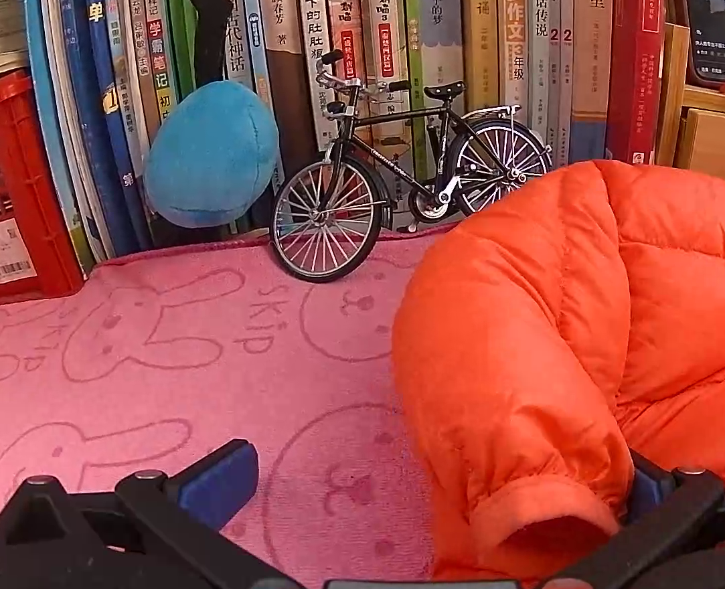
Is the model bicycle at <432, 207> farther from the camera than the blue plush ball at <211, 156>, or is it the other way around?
the model bicycle

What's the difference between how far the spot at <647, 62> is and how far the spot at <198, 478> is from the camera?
114 millimeters

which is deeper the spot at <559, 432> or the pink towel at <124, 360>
the pink towel at <124, 360>

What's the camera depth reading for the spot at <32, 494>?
78 millimeters

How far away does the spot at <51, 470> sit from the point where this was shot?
161 millimeters

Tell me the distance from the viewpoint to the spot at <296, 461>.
158 millimeters

